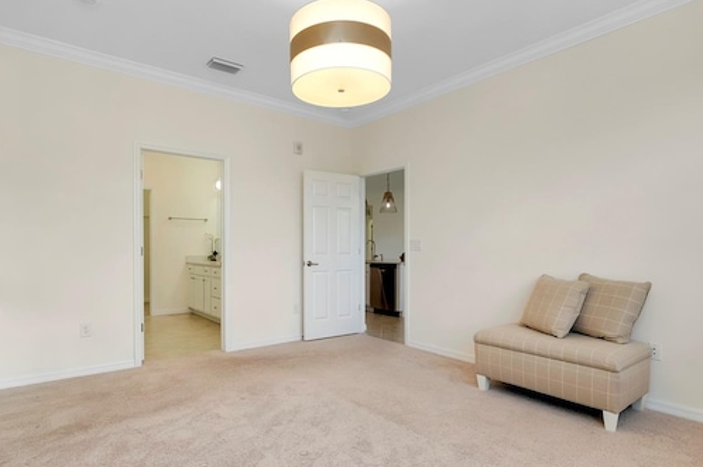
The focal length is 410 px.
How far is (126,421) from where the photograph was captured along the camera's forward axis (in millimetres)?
2442

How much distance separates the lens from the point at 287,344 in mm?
4544

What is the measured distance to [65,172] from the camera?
11.1 ft

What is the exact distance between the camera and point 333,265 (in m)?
5.02

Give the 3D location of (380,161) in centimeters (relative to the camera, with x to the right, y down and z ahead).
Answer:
(34, -85, 504)

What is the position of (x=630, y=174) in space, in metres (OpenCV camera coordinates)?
(1.95, -0.41, 2.99)

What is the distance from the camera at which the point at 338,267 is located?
16.6ft

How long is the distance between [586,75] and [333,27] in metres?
2.27

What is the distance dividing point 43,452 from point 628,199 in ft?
12.9

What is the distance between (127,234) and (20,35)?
1692mm

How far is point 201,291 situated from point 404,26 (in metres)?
4.92

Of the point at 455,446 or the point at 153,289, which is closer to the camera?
the point at 455,446

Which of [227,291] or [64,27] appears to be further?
[227,291]

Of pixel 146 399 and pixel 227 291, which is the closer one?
pixel 146 399

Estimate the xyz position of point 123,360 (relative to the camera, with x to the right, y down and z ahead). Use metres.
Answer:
(-2.06, 1.15, 3.57)

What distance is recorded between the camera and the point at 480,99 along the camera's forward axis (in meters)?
3.98

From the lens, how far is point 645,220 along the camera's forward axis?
289 centimetres

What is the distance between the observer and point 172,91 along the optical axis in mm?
4021

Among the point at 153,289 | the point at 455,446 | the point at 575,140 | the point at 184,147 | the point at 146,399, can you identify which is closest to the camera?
the point at 455,446

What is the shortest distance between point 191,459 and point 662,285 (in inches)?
122

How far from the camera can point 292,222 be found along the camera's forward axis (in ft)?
15.8

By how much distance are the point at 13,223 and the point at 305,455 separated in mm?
2889

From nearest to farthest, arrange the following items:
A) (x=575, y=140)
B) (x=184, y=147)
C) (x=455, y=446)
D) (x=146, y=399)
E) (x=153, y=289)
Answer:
(x=455, y=446)
(x=146, y=399)
(x=575, y=140)
(x=184, y=147)
(x=153, y=289)
